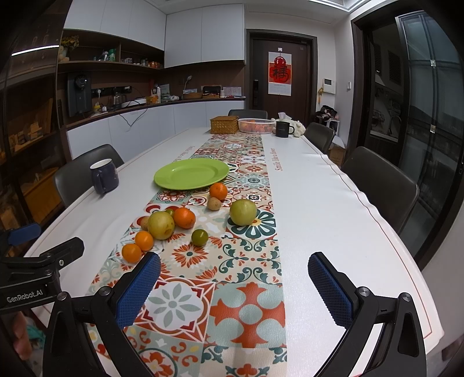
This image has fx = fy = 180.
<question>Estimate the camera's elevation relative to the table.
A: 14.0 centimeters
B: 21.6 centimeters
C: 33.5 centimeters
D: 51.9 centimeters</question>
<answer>B</answer>
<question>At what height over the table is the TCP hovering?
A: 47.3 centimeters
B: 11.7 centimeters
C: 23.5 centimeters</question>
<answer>B</answer>
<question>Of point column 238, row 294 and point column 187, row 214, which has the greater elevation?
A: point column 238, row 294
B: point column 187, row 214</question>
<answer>B</answer>
